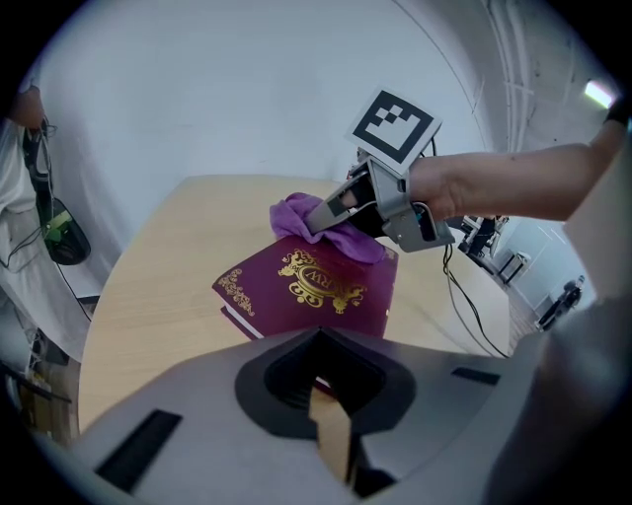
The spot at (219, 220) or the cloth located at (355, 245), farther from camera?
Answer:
spot at (219, 220)
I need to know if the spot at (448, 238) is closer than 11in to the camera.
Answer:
yes
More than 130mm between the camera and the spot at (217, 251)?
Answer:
yes
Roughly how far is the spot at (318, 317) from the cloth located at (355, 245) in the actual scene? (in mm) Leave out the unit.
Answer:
107
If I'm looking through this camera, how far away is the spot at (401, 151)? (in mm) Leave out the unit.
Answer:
97
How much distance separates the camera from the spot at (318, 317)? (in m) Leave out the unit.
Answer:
0.132
